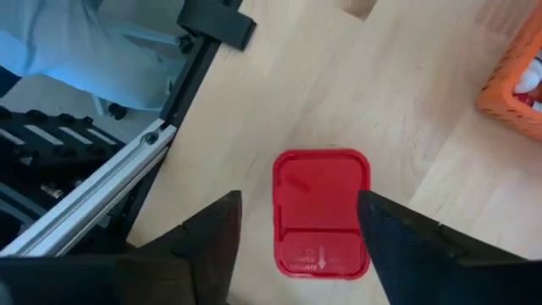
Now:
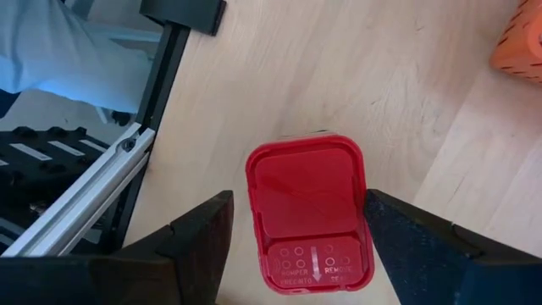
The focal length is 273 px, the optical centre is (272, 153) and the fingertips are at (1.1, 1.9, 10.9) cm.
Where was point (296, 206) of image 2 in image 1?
[312, 203]
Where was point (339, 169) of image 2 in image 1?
[350, 177]
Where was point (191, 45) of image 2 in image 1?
[220, 56]
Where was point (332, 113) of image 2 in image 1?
[339, 130]
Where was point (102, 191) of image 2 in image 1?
[122, 180]
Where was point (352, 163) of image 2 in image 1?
[362, 173]
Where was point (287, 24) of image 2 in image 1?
[307, 51]
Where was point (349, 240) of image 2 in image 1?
[352, 236]
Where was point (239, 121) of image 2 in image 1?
[255, 128]
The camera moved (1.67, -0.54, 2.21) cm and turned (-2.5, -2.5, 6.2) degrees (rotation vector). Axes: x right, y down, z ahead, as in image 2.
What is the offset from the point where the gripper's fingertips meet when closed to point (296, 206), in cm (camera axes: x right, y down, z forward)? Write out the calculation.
Same point in image 1: (312, 203)
Lens distortion: small
Without the rotation = (312, 203) rotated by (2.5, 2.5, -6.2) degrees = (328, 186)
Parallax in x = 328 - 296 = 32 px
Pixels from centre = 328 - 272 = 56 px
Depth = (focal length * move right - pixels from centre * move ahead) / parallax = (273 * 1.67 - 56 * 2.21) / 32 = (455.91 - 123.76) / 32 = 332.15 / 32 = 10.4 cm
Right of the camera = (x - centre x) * depth / focal length = (296 - 272) * 10.4 / 273 = 0.9 cm
Down from the camera = (y - centre y) * depth / focal length = (206 - 153) * 10.4 / 273 = 2.0 cm
From the fingertips = (right, down, depth) - fingertips = (0.9, 2.0, 10.4) - (1.1, 1.9, 10.9) = (-0.2, 0.1, -0.5) cm
Between the fingers? yes
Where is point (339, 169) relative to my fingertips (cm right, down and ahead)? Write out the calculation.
Same point in image 1: (350, 177)
Lens distortion: small
Without the rotation = (350, 177) rotated by (2.5, 2.5, -6.2) degrees = (364, 156)
Parallax in x = 364 - 339 = 25 px
Pixels from centre = 364 - 272 = 92 px
Depth = (focal length * move right - pixels from centre * move ahead) / parallax = (273 * 1.67 - 92 * 2.21) / 25 = (455.91 - 203.32) / 25 = 252.59 / 25 = 10.1 cm
Right of the camera = (x - centre x) * depth / focal length = (339 - 272) * 10.1 / 273 = 2.5 cm
Down from the camera = (y - centre y) * depth / focal length = (169 - 153) * 10.1 / 273 = 0.6 cm
From the fingertips = (right, down, depth) - fingertips = (2.5, 0.6, 10.1) - (1.1, 1.9, 10.9) = (1.4, -1.3, -0.8) cm
Between the fingers? maybe
